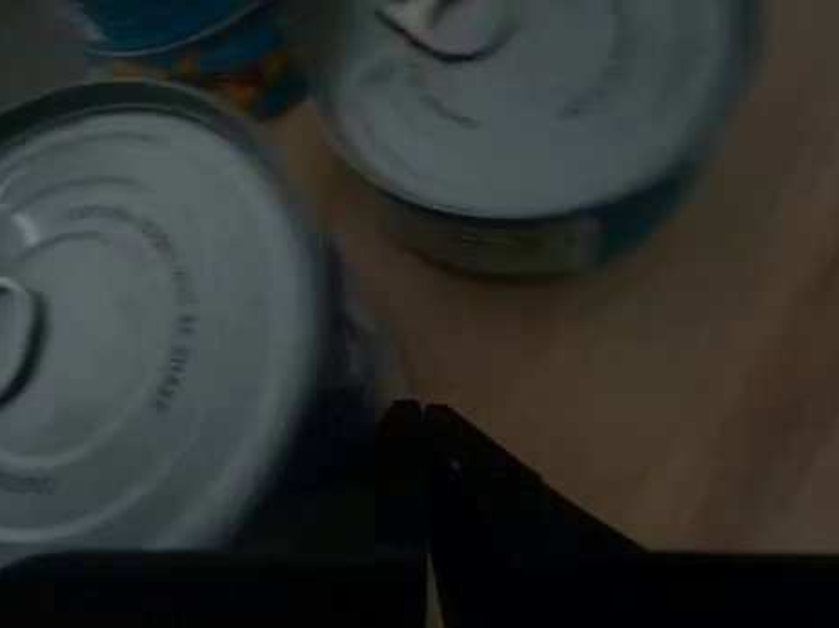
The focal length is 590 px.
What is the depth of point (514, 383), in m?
0.27
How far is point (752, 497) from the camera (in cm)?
23.5
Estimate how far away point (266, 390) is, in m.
0.09
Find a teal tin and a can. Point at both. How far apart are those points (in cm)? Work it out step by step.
Teal tin: at (206, 44), depth ~ 14.0 cm
Can: at (526, 111), depth ~ 11.2 cm
Offset across the image ~ 7.5 cm
Depth offset = 14.0 - 11.2 = 2.8 cm
Distance = sqrt(offset across the image**2 + depth offset**2) = sqrt(7.5**2 + 2.8**2) = 8.0 cm
